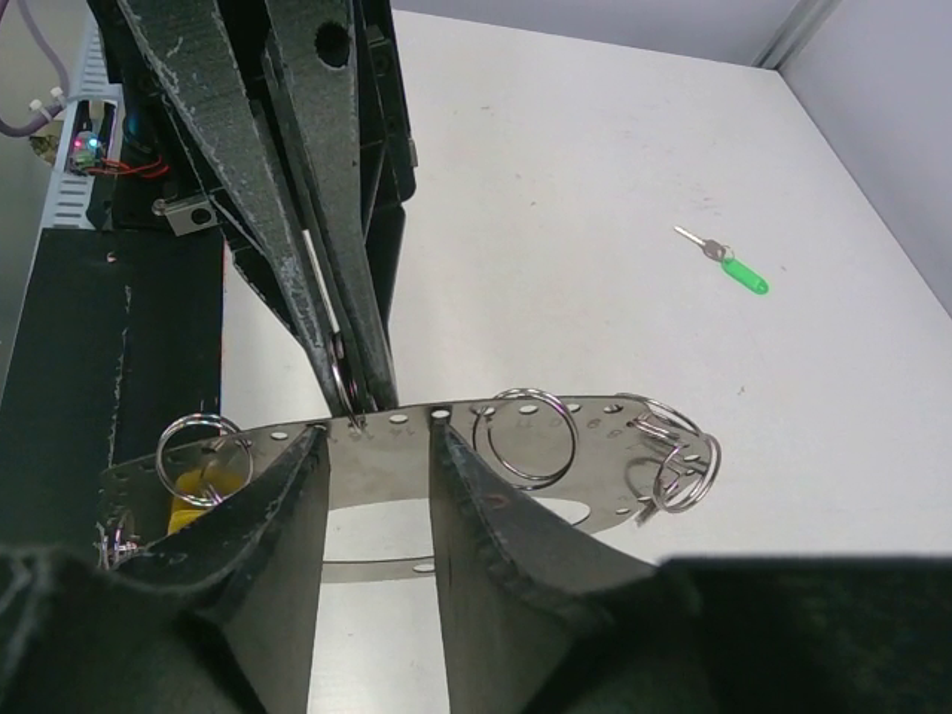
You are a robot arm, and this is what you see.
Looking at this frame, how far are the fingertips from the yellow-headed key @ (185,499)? 4.9 centimetres
